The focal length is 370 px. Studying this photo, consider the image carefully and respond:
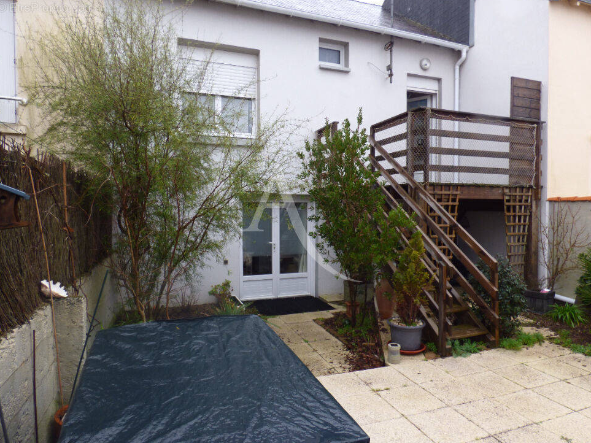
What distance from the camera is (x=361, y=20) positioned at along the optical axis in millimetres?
7315

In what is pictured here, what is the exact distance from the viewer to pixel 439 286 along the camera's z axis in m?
4.28

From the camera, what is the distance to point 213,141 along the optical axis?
171 inches

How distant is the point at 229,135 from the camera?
434 cm

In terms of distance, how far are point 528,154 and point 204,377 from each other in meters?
6.41

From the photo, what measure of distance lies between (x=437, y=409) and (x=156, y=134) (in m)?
3.62

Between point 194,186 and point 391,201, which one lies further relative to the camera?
point 391,201

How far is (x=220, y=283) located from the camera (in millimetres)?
6332

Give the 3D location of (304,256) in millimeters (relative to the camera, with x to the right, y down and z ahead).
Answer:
(169, 688, 7239)

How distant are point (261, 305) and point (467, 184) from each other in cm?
393

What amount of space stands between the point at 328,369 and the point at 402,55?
6134 millimetres

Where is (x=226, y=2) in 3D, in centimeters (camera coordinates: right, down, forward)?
(-111, -351, 600)

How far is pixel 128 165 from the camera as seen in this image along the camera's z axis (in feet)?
12.1

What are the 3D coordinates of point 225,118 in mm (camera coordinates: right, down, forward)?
(-843, -1247, 4504)

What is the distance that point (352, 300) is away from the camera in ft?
17.4

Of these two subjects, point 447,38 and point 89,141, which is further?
point 447,38

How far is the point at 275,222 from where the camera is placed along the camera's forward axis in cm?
694

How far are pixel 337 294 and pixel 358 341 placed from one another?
2430 millimetres

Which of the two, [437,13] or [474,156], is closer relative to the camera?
[474,156]

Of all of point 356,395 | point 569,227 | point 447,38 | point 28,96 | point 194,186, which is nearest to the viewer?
point 356,395

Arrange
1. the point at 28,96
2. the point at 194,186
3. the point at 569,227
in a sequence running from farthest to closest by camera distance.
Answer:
the point at 569,227 > the point at 28,96 > the point at 194,186

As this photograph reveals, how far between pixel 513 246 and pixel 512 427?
4027 millimetres

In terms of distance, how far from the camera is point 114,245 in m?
4.86
